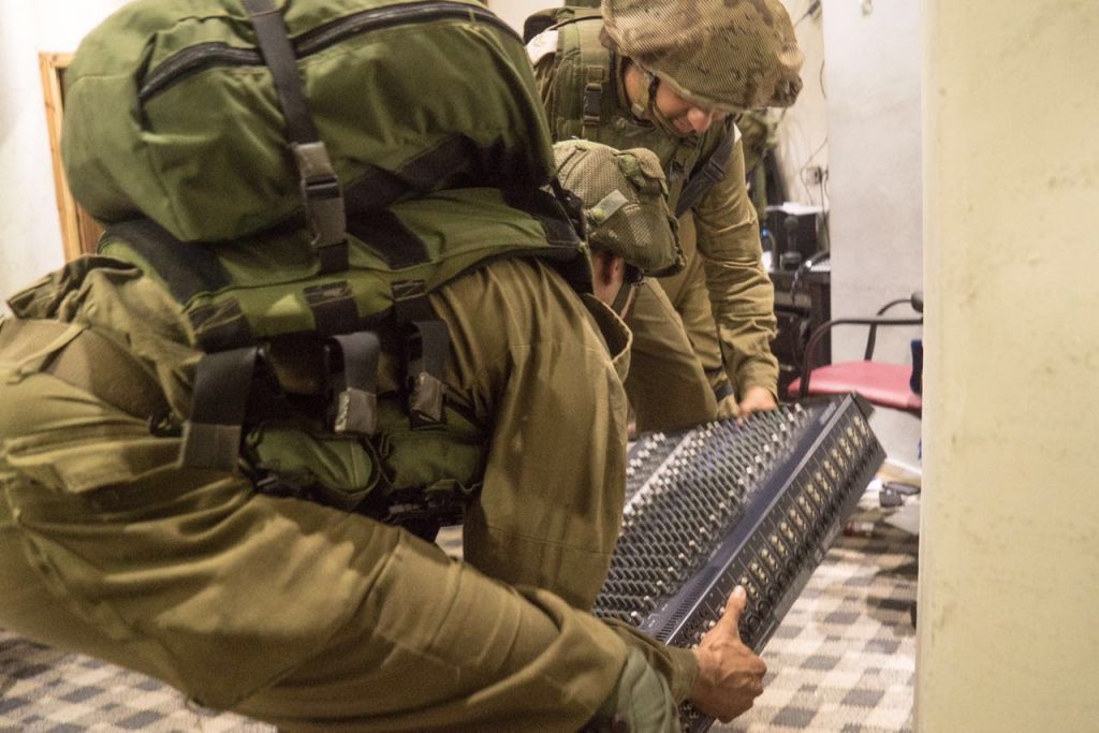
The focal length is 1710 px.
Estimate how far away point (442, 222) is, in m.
2.102
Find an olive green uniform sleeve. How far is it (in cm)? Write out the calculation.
Position in the image: (539, 430)
Edges: (512, 263), (571, 602)
Span in pixels = √((571 - 512)² + (602 - 263)²) = 344 px
True span ≈ 43.9 cm
Distance = focal length · true span / span in pixels = 1710 · 43.9 / 344 = 218.2 cm
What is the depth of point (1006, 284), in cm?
199.3
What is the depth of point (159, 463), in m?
2.016
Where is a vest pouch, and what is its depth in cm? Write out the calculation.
Position in the image: (312, 464)
Edges: (245, 448), (377, 480)
Span in pixels = √((377 - 245)² + (480 - 448)²) = 136 px
True span ≈ 16.4 cm
Distance = focal length · true span / span in pixels = 1710 · 16.4 / 136 = 206.2 cm
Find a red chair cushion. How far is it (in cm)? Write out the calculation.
Position in the image: (865, 383)
Edges: (790, 382), (919, 396)
Span in pixels = √((919 - 790)² + (396 - 382)²) = 130 px
True span ≈ 36.0 cm
Distance = focal length · true span / span in pixels = 1710 · 36.0 / 130 = 473.5 cm
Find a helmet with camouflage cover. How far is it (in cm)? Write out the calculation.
Position in the image: (624, 203)
Edges: (574, 140), (676, 272)
Span in pixels = √((676 - 574)² + (272 - 140)²) = 167 px
True span ≈ 24.7 cm
Distance = focal length · true span / span in pixels = 1710 · 24.7 / 167 = 252.9 cm
